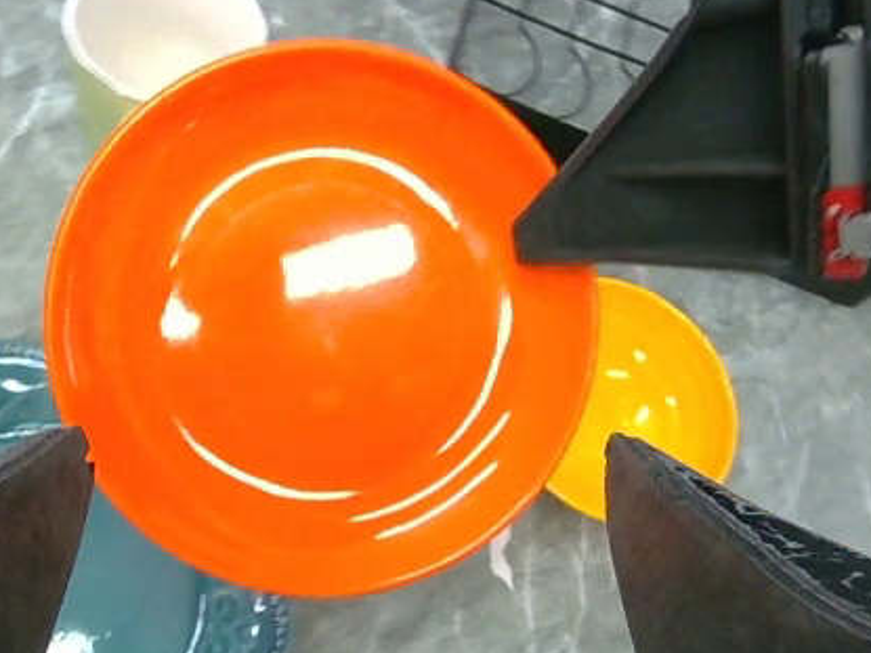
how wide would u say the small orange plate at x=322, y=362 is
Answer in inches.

5.2

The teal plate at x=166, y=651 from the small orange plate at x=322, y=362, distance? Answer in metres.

0.164

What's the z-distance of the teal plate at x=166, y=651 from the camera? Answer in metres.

0.356

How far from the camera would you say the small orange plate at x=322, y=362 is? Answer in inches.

10.3

